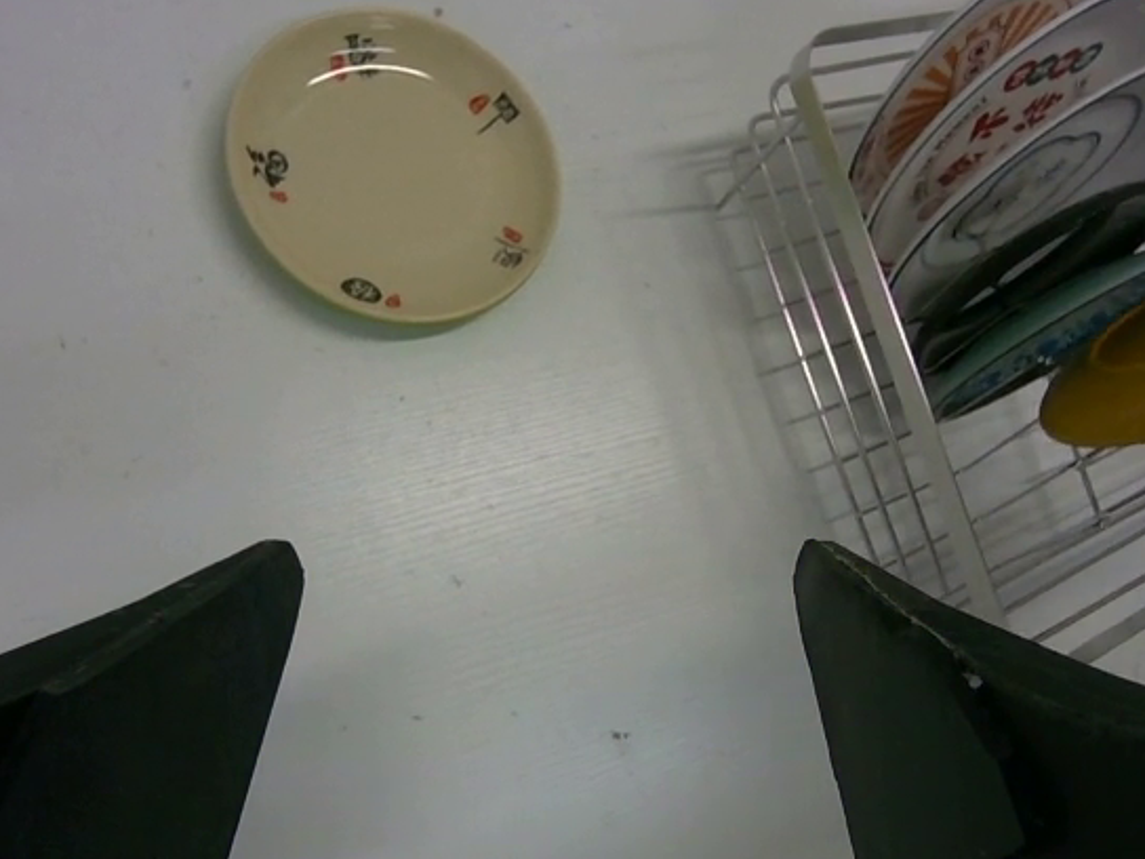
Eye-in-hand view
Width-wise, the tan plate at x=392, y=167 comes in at 15.1 centimeters.
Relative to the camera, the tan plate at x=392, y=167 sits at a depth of 38.6 centimeters.
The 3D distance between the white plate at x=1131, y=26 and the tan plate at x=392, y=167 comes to 33.3 centimeters.
